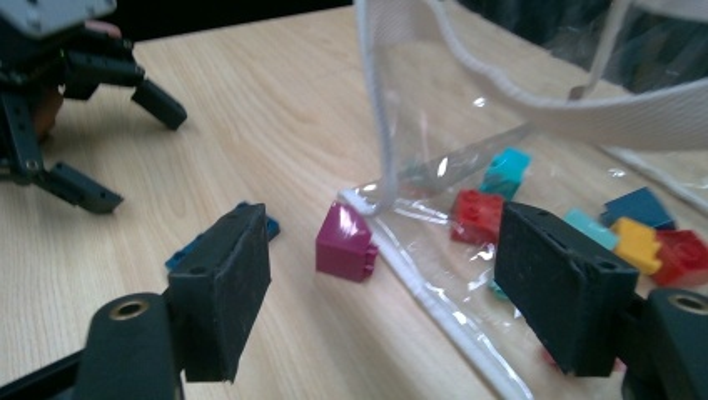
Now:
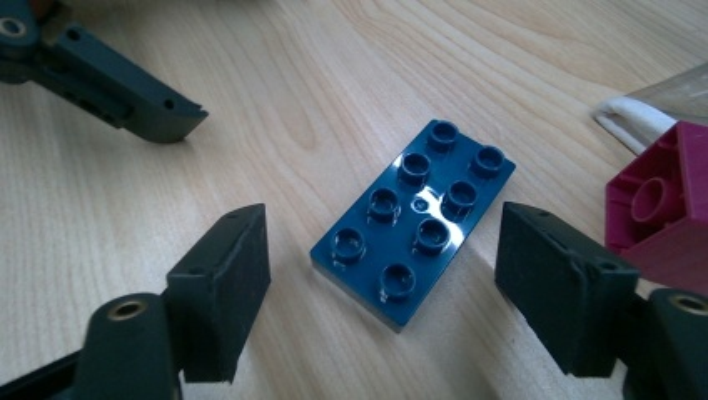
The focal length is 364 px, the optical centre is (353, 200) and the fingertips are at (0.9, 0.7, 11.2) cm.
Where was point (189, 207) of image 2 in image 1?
[109, 247]
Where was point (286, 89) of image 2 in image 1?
[175, 185]
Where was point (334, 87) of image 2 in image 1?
[202, 184]
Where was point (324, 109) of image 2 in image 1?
[194, 195]
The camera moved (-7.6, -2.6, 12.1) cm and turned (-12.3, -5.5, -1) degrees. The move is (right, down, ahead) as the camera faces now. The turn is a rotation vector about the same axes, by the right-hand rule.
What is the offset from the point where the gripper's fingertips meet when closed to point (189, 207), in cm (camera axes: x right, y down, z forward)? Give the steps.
Match in image 1: (109, 247)
Lens distortion: small
Corrected for the turn = (109, 247) rotated by (12.3, 5.5, 1) degrees = (157, 164)
Shift in y = 164 - 207 = -43 px
Pixels from centre = 164 - 200 = -36 px
Depth = (focal length * move down - pixels from centre * move ahead) / shift = (364 * (-2.6) - (-36) * 12.1) / (-43) = (-946.4 - (-435.6)) / (-43) = -510.8 / (-43) = 11.9 cm
Right of the camera = (x - centre x) * depth / focal length = (189 - 353) * 11.9 / 364 = -5.4 cm
Down from the camera = (y - centre y) * depth / focal length = (207 - 200) * 11.9 / 364 = 0.2 cm
Offset = (right, down, depth) - fingertips = (-5.4, 0.2, 11.9) - (0.9, 0.7, 11.2) = (-6.3, -0.5, 0.7) cm
Between the fingers? no
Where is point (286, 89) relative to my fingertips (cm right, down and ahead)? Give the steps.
Match in image 1: (175, 185)
Lens distortion: small
Corrected for the turn = (175, 185) rotated by (12.3, 5.5, 1) degrees = (213, 104)
Shift in x = 213 - 286 = -73 px
Pixels from centre = 213 - 353 = -140 px
Depth = (focal length * move right - pixels from centre * move ahead) / shift = (364 * (-7.6) - (-140) * 12.1) / (-73) = (-2766.4 - (-1694)) / (-73) = -1072.4 / (-73) = 14.7 cm
Right of the camera = (x - centre x) * depth / focal length = (286 - 353) * 14.7 / 364 = -2.7 cm
Down from the camera = (y - centre y) * depth / focal length = (89 - 200) * 14.7 / 364 = -4.5 cm
Offset = (right, down, depth) - fingertips = (-2.7, -4.5, 14.7) - (0.9, 0.7, 11.2) = (-3.6, -5.2, 3.5) cm
Between the fingers? no
